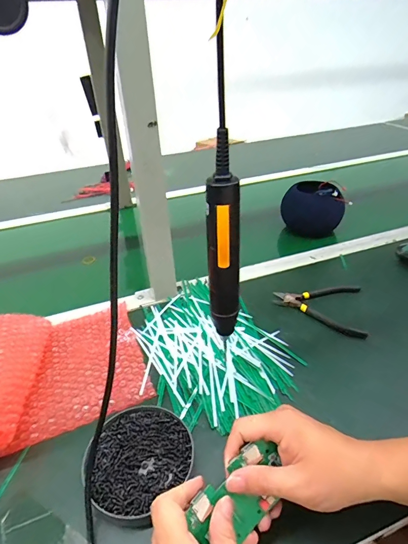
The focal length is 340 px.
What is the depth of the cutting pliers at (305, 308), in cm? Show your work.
Edge pixels: (273, 295), (360, 287)
True span across the line of sight ≈ 14.4 cm
Apparent span = sqrt((360 - 273)^2 + (295 - 287)^2) = 87 px
Distance from the camera = focal length * true span / apparent span = 340 * 14.4 / 87 = 56.3 cm
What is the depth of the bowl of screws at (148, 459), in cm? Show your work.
Edge pixels: (142, 405), (142, 526)
True span across the line of sight ≈ 12.9 cm
Apparent span = 526 - 405 = 121 px
Distance from the camera = focal length * true span / apparent span = 340 * 12.9 / 121 = 36.2 cm
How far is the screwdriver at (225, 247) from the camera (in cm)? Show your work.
Edge pixels: (223, 128), (223, 340)
True span across the line of sight ≈ 21.1 cm
Apparent span = 340 - 128 = 212 px
Distance from the camera = focal length * true span / apparent span = 340 * 21.1 / 212 = 33.8 cm
